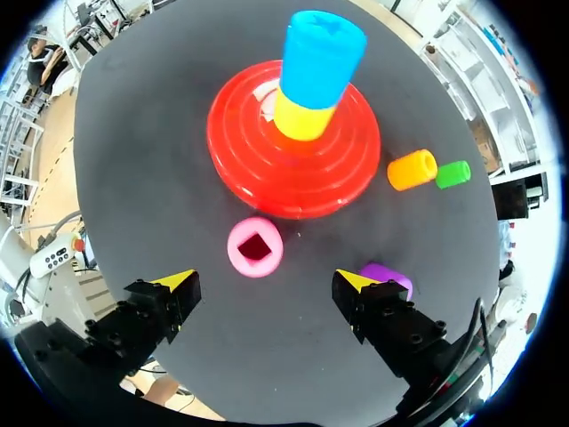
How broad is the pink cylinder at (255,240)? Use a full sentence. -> The pink cylinder at (255,240) is approximately 1.4 in in width.
